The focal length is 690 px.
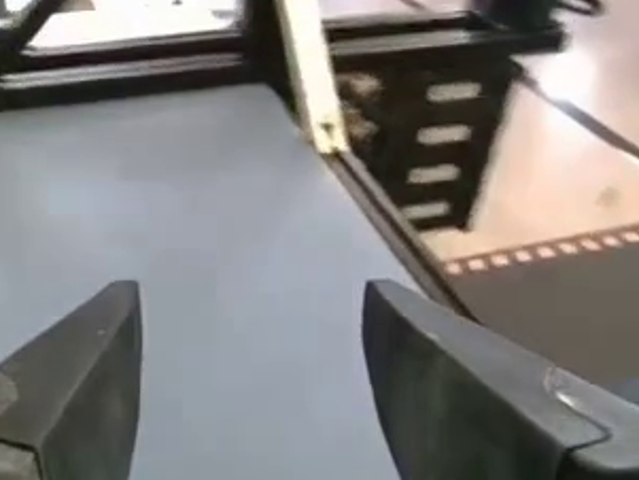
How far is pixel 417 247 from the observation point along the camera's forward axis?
1.309 feet

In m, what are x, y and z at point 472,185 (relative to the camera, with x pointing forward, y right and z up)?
(0.682, 0.139, 0.052)

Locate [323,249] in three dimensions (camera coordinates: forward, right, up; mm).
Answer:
(389, 1, -5)

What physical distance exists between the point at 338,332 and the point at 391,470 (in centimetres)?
7.4

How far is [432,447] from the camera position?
0.290 feet

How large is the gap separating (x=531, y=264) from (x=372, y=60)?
1.262 m

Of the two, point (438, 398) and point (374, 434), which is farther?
point (374, 434)

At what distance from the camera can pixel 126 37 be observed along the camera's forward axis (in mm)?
535

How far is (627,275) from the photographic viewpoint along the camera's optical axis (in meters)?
1.744

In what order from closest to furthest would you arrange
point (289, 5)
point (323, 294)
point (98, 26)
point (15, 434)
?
point (15, 434), point (323, 294), point (289, 5), point (98, 26)

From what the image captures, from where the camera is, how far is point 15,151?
42.4 cm

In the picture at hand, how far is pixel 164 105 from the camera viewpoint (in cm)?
49.3

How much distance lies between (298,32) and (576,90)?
7.425 ft

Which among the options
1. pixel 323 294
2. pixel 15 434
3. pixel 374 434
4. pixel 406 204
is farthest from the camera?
pixel 406 204

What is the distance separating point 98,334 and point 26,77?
0.447m

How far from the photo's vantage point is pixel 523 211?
1909 mm

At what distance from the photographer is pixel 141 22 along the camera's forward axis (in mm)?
566

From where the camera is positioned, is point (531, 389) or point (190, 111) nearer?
point (531, 389)

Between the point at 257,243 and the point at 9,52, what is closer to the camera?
the point at 257,243

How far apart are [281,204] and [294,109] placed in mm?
117

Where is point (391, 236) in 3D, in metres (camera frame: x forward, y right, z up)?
(0.403, 0.038, 0.002)

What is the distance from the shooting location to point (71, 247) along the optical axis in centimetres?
36.2

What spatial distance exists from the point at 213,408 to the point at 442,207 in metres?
0.432
